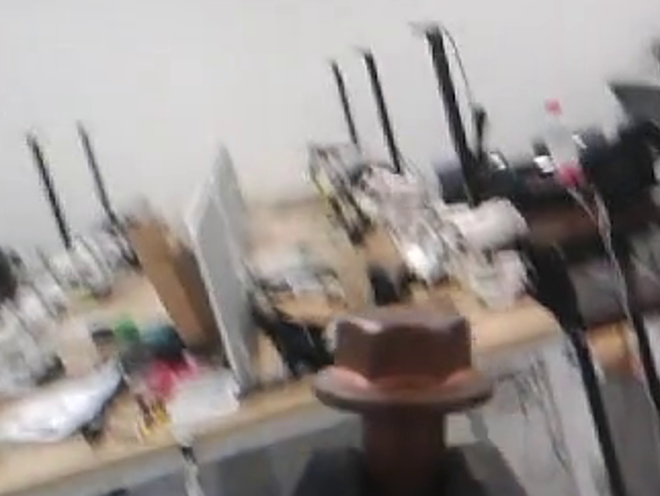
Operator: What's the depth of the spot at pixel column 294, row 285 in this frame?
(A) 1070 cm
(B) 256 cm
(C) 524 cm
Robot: B
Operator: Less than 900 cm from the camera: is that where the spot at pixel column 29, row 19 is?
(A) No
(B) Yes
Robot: B
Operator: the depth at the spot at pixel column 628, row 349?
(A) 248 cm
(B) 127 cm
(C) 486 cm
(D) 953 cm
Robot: A
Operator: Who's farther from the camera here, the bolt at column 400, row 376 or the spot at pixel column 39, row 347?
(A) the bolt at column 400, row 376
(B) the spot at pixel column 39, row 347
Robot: B
